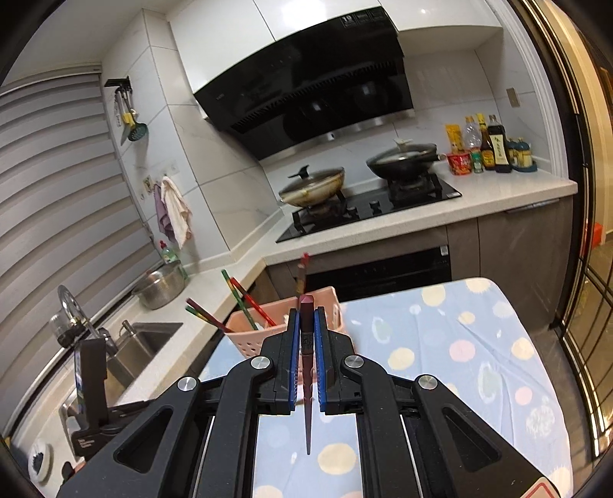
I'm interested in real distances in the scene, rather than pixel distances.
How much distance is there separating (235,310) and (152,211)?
0.716m

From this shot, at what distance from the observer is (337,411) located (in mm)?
66

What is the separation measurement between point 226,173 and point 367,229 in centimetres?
70.1

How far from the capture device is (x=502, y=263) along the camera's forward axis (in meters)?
0.659

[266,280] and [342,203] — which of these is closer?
[266,280]

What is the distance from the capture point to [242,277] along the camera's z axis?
796mm

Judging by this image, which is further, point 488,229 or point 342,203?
point 342,203

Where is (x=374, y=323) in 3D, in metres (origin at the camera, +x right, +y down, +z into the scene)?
(0.133, 0.133, 0.452)

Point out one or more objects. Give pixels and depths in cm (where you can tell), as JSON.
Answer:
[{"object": "dark maroon chopstick", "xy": [307, 368]}, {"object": "holder", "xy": [245, 337], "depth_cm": 34.4}]

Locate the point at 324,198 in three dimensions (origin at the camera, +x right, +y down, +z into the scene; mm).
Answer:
(71, -250, 989)

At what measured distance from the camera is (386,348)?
1.273 ft

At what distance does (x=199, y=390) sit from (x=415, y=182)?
3.369 feet

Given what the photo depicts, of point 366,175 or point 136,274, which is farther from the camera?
point 366,175

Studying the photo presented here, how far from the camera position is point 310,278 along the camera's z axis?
911 mm

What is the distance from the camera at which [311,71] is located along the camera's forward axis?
0.734m

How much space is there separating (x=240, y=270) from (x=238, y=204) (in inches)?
14.52

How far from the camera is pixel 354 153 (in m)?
1.169

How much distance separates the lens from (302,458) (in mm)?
249
